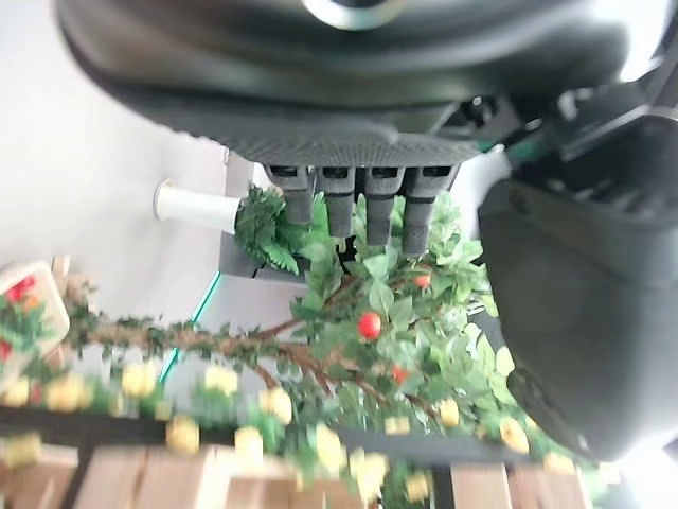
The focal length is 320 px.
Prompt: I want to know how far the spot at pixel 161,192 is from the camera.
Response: about 1908 mm

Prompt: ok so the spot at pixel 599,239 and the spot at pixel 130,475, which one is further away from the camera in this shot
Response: the spot at pixel 130,475

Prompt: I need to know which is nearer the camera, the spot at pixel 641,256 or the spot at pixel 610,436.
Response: the spot at pixel 641,256

